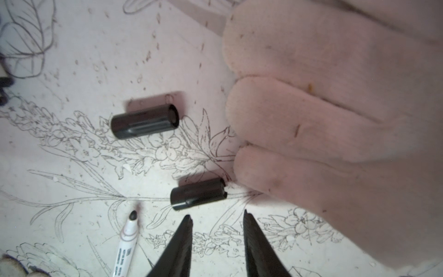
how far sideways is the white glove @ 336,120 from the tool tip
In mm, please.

52 mm to the right.

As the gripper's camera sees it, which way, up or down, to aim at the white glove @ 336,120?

Up.

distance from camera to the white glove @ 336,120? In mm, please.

67 mm.

